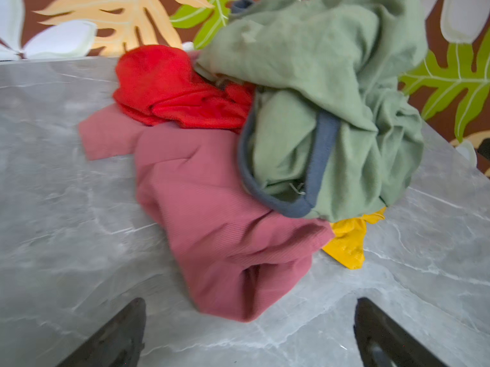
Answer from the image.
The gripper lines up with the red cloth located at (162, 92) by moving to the left.
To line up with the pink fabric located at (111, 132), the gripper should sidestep left.
